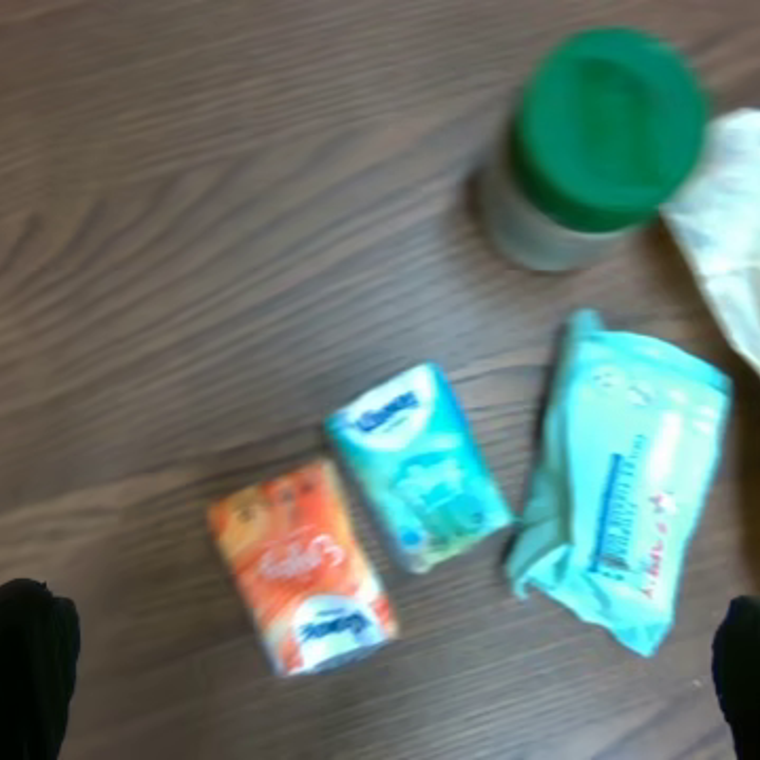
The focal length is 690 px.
**Question:** A person facing the same way as the camera: which side of the teal wipes pack at (638,402) is the teal tissue pack at (400,433) on for them, right or left?
**Answer:** left

**Question:** If the teal wipes pack at (638,402) rolls and bumps the teal tissue pack at (400,433), does the teal tissue pack at (400,433) get pushed left or right as the camera sees it?
**Answer:** left

